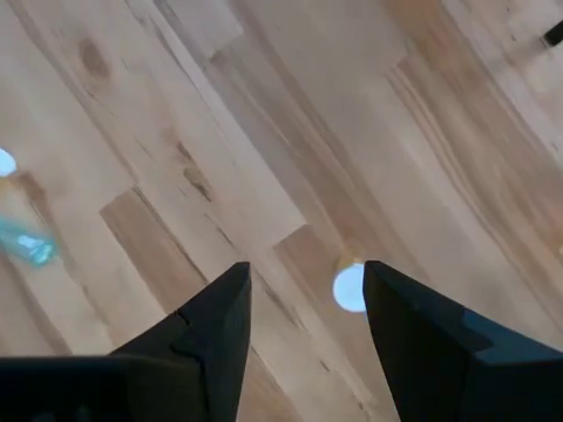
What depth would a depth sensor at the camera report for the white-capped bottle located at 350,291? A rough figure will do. 9 inches, roughly.
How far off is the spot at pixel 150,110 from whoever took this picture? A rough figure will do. 12 inches, roughly.
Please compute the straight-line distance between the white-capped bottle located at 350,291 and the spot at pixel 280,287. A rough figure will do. Straight line: 3 inches.
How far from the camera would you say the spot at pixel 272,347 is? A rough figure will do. It's 11 inches away.
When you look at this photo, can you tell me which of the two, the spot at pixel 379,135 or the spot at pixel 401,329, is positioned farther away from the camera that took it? The spot at pixel 379,135 is the more distant one.
